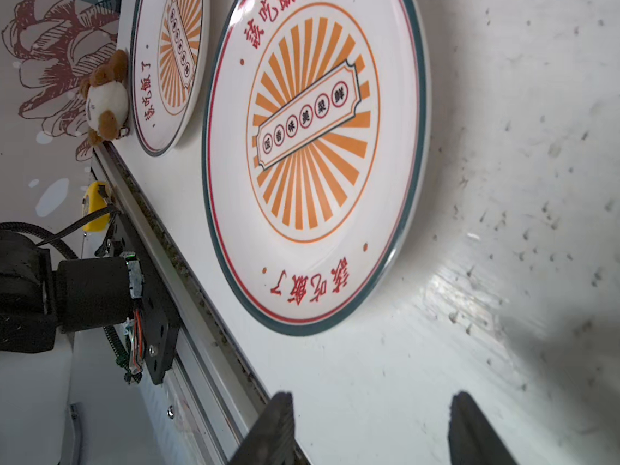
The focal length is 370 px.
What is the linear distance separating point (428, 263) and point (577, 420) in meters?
0.063

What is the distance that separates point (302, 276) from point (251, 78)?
0.393ft

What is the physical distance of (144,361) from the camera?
0.391 meters

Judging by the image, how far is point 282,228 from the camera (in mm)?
207

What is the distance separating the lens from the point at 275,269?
0.208 m

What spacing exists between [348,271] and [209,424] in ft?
0.680

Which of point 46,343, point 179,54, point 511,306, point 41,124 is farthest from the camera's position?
point 41,124

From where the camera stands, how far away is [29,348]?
13.65 inches

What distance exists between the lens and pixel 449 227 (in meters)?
0.128

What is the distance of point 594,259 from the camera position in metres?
0.091

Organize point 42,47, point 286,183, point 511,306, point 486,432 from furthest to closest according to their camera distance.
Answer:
point 42,47, point 286,183, point 511,306, point 486,432

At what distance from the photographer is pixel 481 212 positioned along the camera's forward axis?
11.7 cm

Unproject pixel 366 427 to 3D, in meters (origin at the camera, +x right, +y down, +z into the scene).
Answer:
(0.026, 0.080, 0.168)

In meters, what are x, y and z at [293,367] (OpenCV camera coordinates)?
(-0.007, 0.068, 0.211)

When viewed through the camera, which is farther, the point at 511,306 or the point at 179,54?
the point at 179,54

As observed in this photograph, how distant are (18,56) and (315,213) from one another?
22.14 inches

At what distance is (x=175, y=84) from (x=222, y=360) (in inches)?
8.55

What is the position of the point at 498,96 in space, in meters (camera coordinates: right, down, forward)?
(0.062, -0.042, 0.110)

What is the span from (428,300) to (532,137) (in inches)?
2.62

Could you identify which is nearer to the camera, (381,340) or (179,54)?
(381,340)

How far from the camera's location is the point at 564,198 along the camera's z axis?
9.6 cm

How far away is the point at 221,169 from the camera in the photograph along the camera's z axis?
24.6 cm

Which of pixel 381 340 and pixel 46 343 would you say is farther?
pixel 46 343
